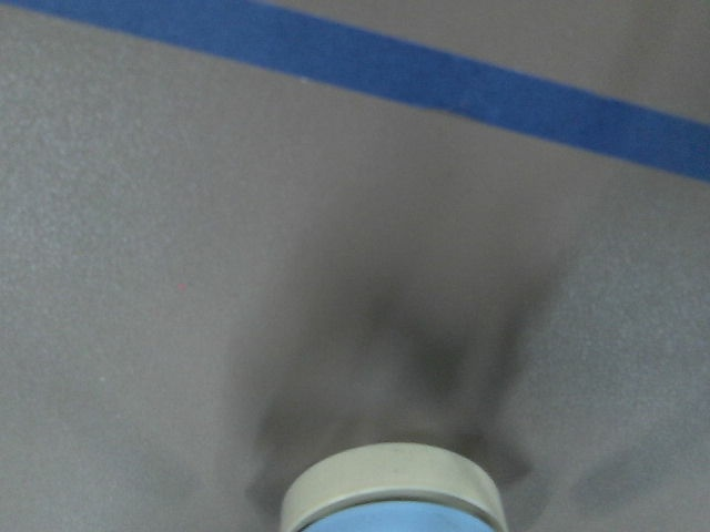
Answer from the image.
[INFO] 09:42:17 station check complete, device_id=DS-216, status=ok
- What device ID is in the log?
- The device ID is DS-216.
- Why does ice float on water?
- Ice floats because it is less dense than liquid water.
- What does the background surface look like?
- It is a plain, smooth grey-brown surface with soft shadows on it.
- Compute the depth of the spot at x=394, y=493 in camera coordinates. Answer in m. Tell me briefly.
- 0.131m from the camera.
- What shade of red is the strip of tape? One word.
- Blue
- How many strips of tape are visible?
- There is one strip of tape.
